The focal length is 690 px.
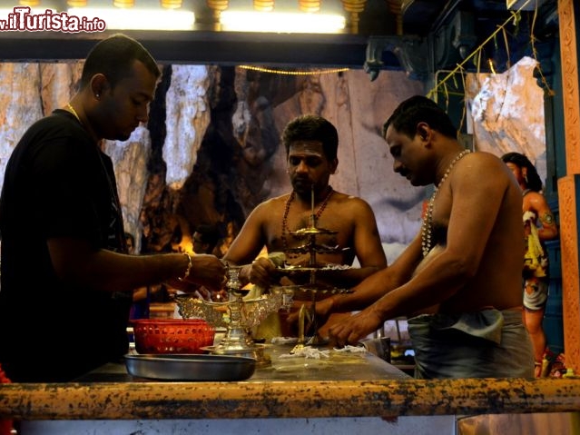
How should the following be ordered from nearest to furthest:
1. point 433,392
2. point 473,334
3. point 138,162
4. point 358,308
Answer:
1. point 433,392
2. point 473,334
3. point 358,308
4. point 138,162

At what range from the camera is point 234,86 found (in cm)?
1781

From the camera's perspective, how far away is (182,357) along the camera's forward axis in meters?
1.79

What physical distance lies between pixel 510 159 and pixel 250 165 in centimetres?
1084

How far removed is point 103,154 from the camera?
229cm

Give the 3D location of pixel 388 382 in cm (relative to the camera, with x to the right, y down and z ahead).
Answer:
(19, 32, 135)

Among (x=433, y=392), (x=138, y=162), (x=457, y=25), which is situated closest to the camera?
(x=433, y=392)

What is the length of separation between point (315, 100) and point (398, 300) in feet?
51.3

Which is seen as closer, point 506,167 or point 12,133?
point 506,167

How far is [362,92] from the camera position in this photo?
17451 millimetres

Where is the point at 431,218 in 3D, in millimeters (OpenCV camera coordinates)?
(582, 4, 2830)

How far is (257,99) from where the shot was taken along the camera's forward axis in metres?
17.8

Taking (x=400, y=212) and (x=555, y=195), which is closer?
(x=555, y=195)

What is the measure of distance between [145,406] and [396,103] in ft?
54.9

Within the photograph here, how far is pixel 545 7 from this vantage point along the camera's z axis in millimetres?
5990

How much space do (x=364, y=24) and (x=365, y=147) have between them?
31.8 ft

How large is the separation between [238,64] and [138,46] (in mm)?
5939

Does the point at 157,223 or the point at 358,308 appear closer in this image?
the point at 358,308

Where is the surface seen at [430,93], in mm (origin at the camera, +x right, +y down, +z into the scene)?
(1494, -1311, 7306)

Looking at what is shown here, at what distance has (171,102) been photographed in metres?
17.3

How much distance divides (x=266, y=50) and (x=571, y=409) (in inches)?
279

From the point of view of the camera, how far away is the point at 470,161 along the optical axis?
2.61 m

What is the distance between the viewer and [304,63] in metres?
8.19
